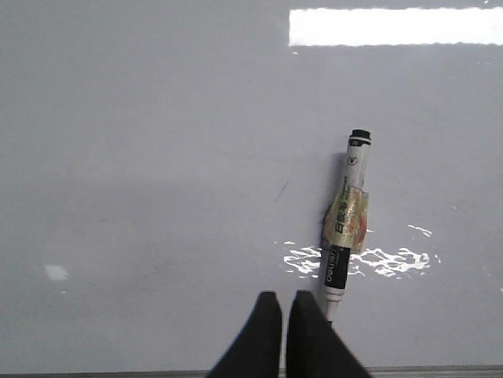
Which is nearer the gripper, the marker @ (345, 229) or the whiteboard @ (174, 132)?
The marker.
